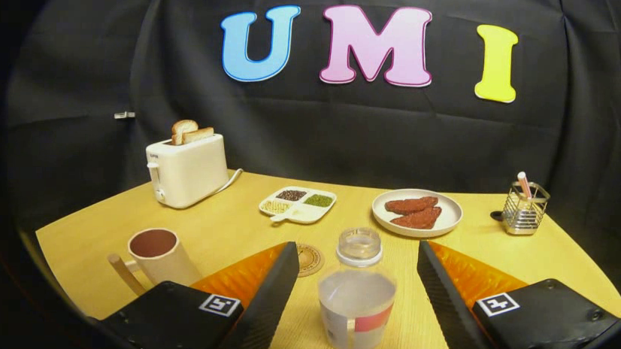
Between point (274, 43) and point (280, 219), the lens is nearest to point (280, 219).
Between point (304, 196) and point (392, 235), the lens is nearest to point (392, 235).
The estimated distance from point (304, 196) to point (392, 235) is 23.0 cm.
Looking through the camera, point (274, 226) is about 48.9 cm away.
A string stretched from point (274, 226) to point (274, 43) would measure 65.7 cm.
Measured from the camera, point (437, 34) is 56.0 cm away.
The 3D distance between point (437, 34) and point (567, 189) comes to 79.2 cm.
